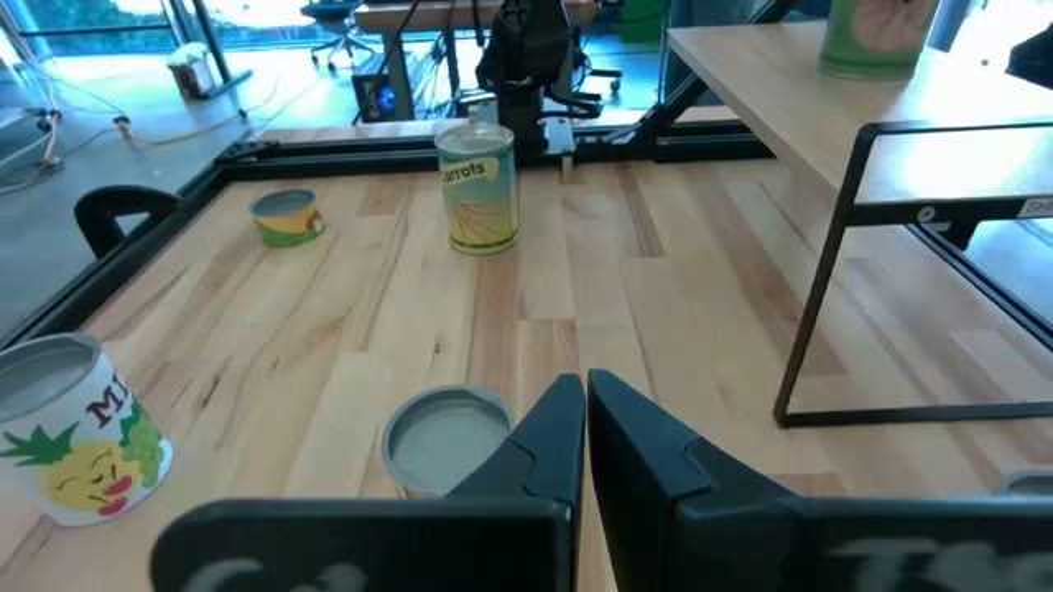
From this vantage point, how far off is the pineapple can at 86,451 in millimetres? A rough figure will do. approximately 265 millimetres
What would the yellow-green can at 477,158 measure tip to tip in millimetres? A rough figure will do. approximately 113 millimetres
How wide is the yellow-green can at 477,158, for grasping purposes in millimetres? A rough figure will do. approximately 63 millimetres
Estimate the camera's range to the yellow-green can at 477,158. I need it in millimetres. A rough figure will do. approximately 436 millimetres
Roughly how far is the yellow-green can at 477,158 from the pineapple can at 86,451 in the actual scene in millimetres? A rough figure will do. approximately 314 millimetres
